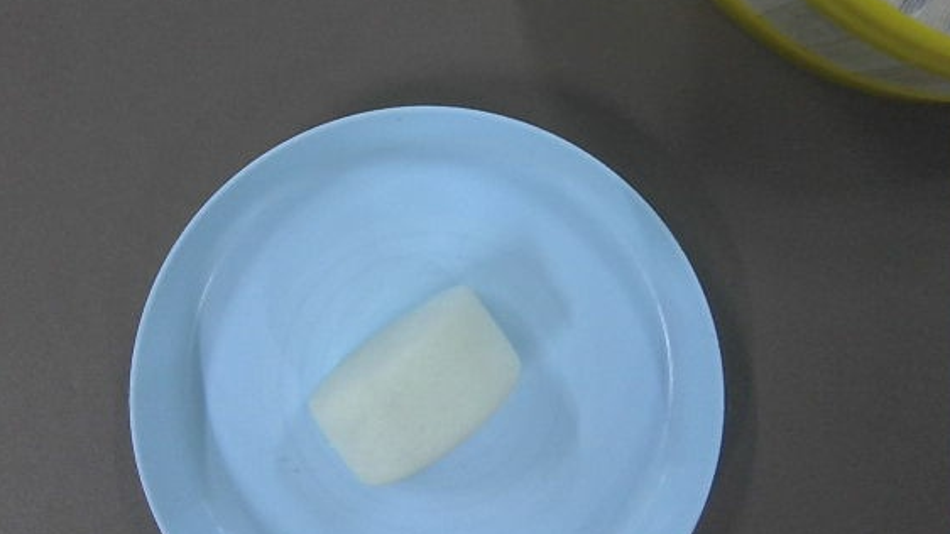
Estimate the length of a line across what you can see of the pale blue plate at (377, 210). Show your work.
Actual size ≈ 17.5 cm
Opposite edges: (139, 331), (714, 331)
Size in the image = 714 - 139 = 575 px
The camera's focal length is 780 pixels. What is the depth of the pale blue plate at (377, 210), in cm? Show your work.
Depth = focal length × actual size / size in the image = 780 × 17.5 / 575 = 23.7 cm
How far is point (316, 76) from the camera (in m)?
0.260
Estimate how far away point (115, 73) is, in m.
0.260
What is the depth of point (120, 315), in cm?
26.2
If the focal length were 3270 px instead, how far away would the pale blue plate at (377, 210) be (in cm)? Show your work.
Depth = focal length × actual size / size in the image = 3270 × 17.5 / 575 = 99.5 cm
